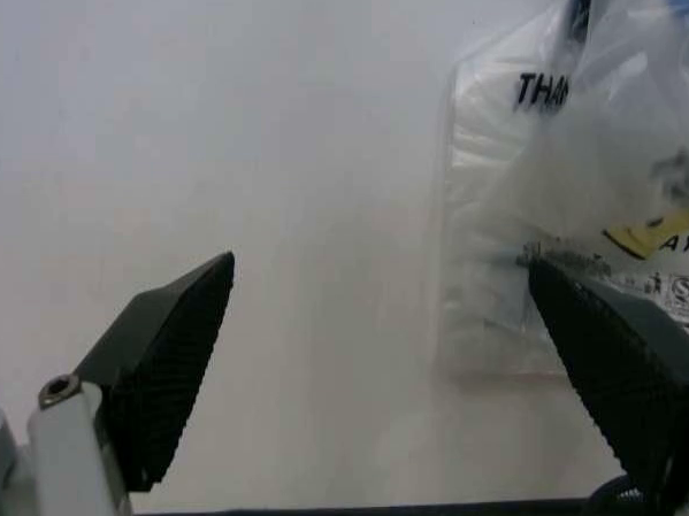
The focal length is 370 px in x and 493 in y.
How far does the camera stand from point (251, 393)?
516 millimetres

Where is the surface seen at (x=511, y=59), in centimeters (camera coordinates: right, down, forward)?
(18.2, -16.3, 40.6)

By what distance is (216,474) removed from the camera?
543 millimetres

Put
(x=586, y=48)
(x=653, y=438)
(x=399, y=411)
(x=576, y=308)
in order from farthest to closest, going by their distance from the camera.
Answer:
(x=399, y=411) > (x=586, y=48) > (x=576, y=308) > (x=653, y=438)

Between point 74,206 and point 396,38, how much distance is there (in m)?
0.41

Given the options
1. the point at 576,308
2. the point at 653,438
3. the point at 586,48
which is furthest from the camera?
the point at 586,48

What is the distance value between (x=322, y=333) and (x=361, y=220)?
0.412 feet

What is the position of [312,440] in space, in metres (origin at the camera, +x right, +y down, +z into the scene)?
(-0.045, 0.196, 0.531)

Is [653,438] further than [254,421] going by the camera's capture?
No

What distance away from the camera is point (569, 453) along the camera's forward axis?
0.54 meters

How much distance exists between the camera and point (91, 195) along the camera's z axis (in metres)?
0.46

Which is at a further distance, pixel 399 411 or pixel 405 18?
pixel 399 411

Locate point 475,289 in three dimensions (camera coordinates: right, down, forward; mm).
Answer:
(160, 29, 453)

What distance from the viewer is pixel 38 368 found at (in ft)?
1.67

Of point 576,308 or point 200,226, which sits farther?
point 200,226

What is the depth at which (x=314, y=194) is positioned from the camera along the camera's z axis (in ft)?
1.51

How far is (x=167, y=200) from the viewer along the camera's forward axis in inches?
18.14

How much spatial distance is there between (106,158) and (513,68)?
1.558ft

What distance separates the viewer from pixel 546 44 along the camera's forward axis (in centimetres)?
40.3

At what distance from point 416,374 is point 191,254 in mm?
318

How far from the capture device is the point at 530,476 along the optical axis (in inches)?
21.41

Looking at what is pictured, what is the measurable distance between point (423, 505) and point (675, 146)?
0.46 metres

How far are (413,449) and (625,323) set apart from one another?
0.49 meters
